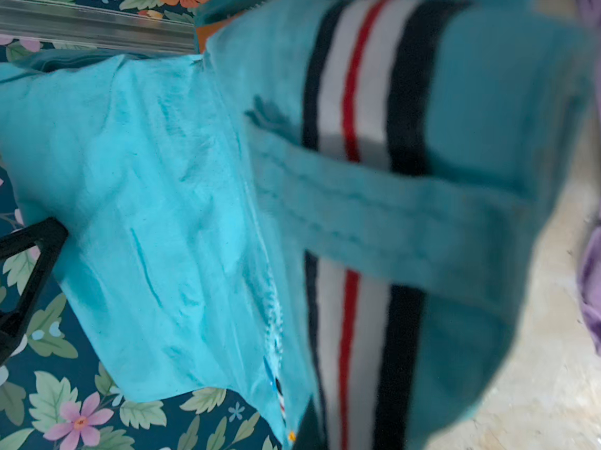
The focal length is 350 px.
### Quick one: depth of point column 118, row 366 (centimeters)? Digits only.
29.3

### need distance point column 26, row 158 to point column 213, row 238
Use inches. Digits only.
5.0

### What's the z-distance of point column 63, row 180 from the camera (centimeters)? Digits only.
24.2

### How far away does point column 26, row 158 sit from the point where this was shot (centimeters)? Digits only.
23.9

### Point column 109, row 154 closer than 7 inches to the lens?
Nope

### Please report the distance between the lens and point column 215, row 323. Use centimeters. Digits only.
24.7

